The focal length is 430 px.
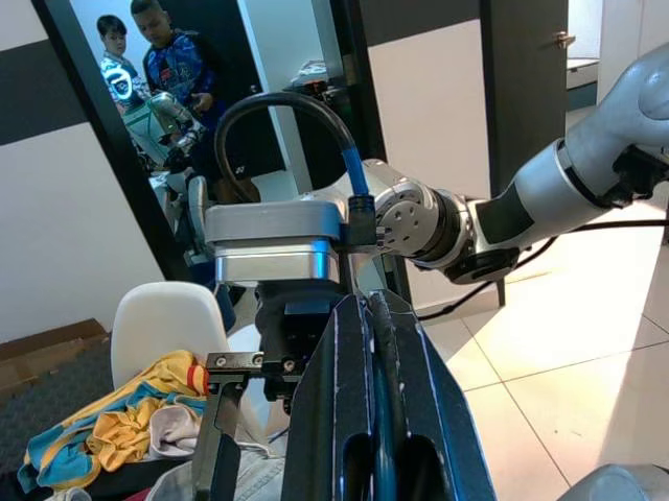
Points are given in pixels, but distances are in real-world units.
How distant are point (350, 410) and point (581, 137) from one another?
0.286 meters

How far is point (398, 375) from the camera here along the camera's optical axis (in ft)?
0.235

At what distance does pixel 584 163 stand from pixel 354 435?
28.1 centimetres

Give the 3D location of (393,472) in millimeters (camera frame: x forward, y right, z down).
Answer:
(64, 8, 33)

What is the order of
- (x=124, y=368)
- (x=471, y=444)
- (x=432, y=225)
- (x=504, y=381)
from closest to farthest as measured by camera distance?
(x=471, y=444)
(x=432, y=225)
(x=124, y=368)
(x=504, y=381)

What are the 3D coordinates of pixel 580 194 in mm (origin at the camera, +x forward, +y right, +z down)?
(288, 164, -37)

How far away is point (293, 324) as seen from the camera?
0.188m

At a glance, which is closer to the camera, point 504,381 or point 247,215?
point 247,215

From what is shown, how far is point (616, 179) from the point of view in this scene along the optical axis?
0.893 feet

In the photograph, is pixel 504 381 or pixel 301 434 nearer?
pixel 301 434

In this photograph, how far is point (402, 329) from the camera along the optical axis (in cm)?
8.3

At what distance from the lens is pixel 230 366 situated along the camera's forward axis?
20.4cm

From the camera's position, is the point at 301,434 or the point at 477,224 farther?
the point at 477,224

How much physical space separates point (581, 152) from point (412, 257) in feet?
0.459

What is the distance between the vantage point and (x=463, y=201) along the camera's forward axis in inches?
13.91

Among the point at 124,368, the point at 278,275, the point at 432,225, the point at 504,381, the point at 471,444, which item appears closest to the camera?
the point at 471,444

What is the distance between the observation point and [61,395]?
3.208 feet

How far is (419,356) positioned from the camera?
7.7 cm

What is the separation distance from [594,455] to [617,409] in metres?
0.147

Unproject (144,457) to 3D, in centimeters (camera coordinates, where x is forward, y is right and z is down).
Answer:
(69.9, -31.6, 34.4)

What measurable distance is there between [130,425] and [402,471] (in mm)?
819

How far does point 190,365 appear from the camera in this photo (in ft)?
2.636

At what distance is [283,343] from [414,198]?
0.155m
